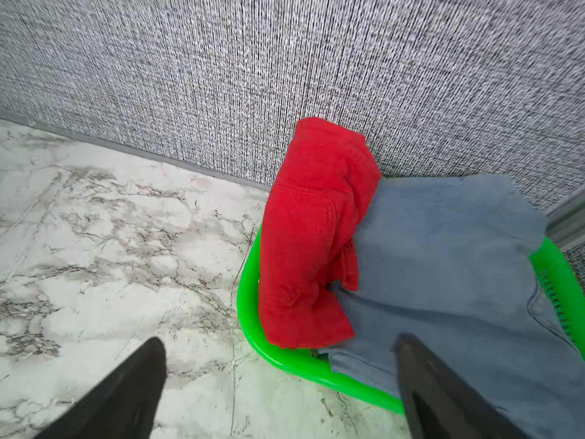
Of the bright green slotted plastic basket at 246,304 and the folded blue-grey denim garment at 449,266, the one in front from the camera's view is the bright green slotted plastic basket.
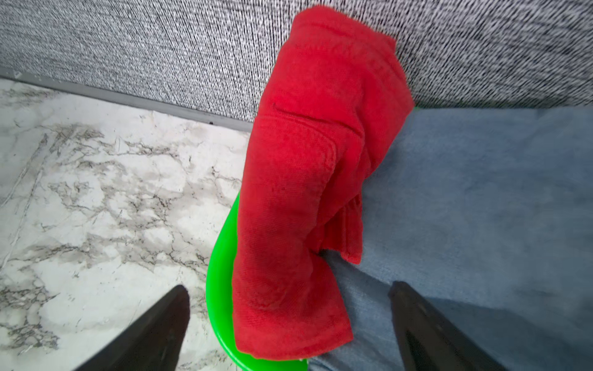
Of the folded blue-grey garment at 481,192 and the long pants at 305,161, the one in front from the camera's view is the long pants.
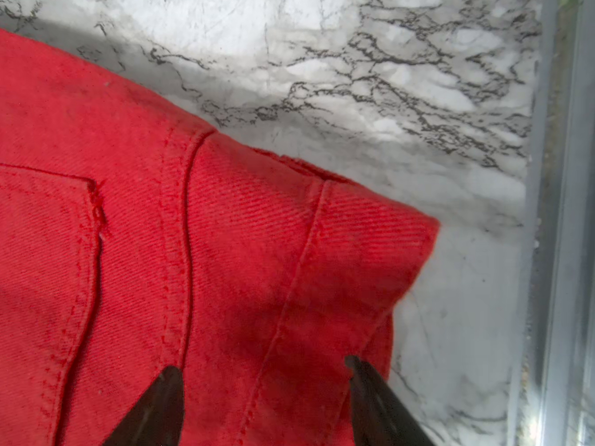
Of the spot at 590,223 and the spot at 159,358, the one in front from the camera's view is the spot at 159,358.
